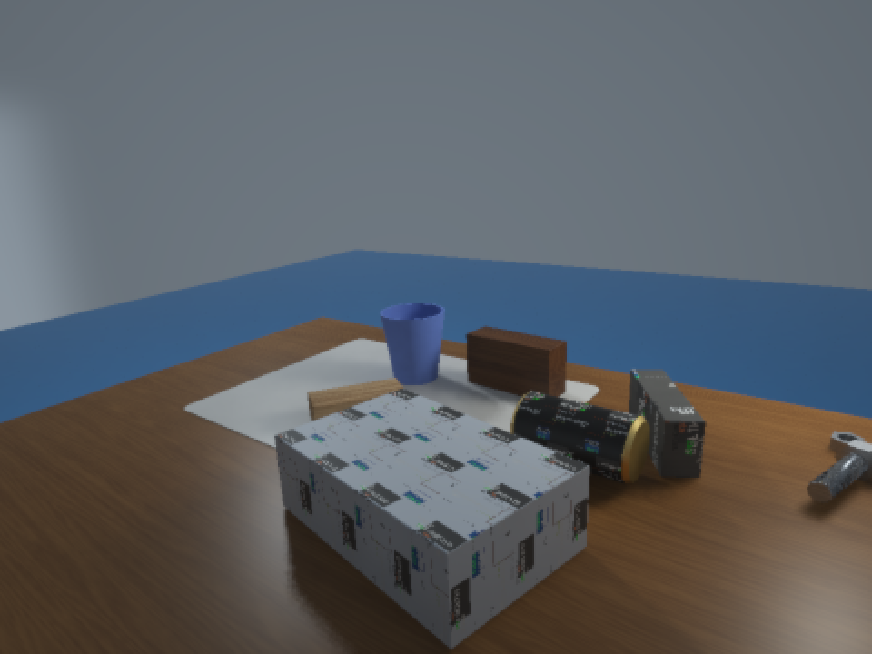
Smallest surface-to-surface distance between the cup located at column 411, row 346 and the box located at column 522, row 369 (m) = 0.037
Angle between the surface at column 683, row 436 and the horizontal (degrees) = 90
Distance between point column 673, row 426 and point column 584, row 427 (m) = 0.084
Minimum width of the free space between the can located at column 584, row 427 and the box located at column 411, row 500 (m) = 0.063
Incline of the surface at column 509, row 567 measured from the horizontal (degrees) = 90
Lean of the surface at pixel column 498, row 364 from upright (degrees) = 0
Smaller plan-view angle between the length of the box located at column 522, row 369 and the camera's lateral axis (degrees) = 40
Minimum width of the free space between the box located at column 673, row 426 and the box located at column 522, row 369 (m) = 0.092
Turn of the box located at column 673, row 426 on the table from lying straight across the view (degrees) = 86
